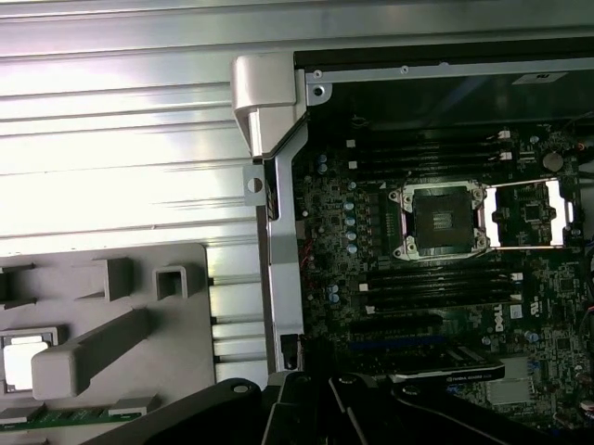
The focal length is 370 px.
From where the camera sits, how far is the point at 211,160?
14.63 inches

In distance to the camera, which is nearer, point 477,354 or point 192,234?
point 477,354

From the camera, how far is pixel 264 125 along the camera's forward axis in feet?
0.683

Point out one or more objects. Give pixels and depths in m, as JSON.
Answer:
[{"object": "cpu", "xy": [20, 362], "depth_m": 0.346}, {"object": "grey holder block", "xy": [119, 279], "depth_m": 0.345}, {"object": "square socket", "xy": [444, 221], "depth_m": 0.357}]

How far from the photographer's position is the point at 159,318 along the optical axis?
36.6 centimetres

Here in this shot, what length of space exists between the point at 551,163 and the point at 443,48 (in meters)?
0.227

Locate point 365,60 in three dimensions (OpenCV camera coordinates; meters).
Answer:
(0.040, -0.096, 0.207)

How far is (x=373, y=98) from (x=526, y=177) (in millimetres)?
211

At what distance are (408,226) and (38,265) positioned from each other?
0.368 meters

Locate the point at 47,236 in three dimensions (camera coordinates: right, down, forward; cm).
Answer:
(-25.1, 0.8, 36.9)

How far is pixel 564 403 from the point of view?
14.20 inches

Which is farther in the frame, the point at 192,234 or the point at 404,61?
the point at 192,234

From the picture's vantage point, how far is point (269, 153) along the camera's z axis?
0.212 metres

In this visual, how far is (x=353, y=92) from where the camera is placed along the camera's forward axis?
229 mm

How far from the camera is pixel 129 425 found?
3.32 inches

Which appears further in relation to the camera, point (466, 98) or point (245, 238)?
point (245, 238)

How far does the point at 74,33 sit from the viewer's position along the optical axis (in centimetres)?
37.1

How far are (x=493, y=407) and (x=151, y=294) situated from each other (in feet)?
1.170
